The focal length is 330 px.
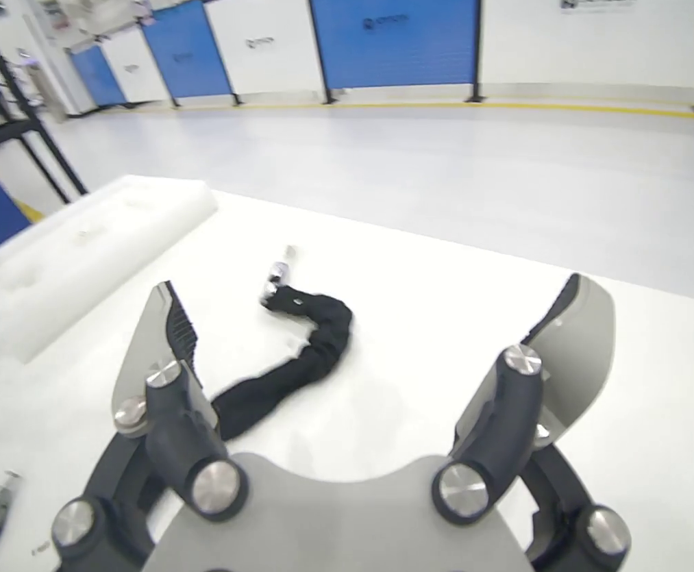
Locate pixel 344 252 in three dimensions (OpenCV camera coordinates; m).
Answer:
(-0.006, -0.036, 0.371)

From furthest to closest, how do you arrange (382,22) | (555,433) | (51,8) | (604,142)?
(51,8), (382,22), (604,142), (555,433)

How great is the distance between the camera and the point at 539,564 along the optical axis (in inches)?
2.60

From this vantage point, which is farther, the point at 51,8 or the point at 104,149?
the point at 51,8

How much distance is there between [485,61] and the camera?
2272mm

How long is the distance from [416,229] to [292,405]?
1.274 meters

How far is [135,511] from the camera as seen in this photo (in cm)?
7.4

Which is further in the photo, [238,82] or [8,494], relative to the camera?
[238,82]

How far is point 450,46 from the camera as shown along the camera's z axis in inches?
91.23

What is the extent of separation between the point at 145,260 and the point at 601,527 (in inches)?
18.22

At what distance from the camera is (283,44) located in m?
2.956

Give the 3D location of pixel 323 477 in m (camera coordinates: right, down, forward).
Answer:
(-0.016, 0.118, 0.207)

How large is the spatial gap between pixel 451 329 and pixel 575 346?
0.194 metres

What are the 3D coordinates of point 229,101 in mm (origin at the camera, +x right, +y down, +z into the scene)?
(-1440, -2215, 3817)

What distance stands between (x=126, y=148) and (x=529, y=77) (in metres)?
3.663

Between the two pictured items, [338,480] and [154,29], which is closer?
[338,480]

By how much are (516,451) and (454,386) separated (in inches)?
7.13

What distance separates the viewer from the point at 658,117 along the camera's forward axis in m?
1.799

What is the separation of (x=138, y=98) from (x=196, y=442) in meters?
5.815

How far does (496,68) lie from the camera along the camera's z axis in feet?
7.418

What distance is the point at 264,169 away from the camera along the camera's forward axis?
7.221 ft

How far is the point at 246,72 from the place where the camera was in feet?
11.010

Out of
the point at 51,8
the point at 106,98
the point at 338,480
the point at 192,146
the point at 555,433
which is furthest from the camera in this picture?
the point at 106,98
